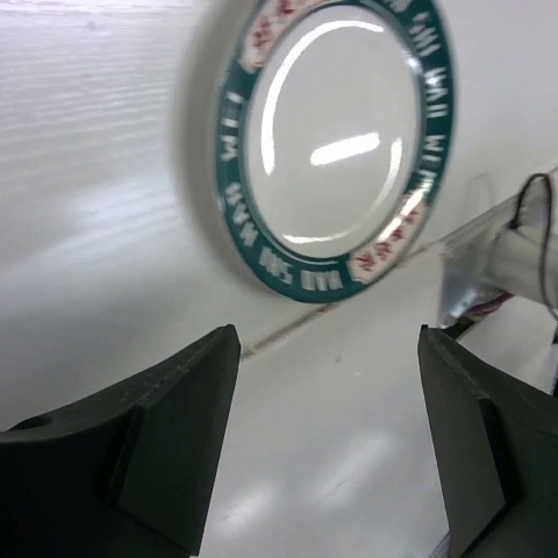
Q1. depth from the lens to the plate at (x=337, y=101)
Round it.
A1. 9 inches

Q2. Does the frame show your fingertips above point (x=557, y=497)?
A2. yes

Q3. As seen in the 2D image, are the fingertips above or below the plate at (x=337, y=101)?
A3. below

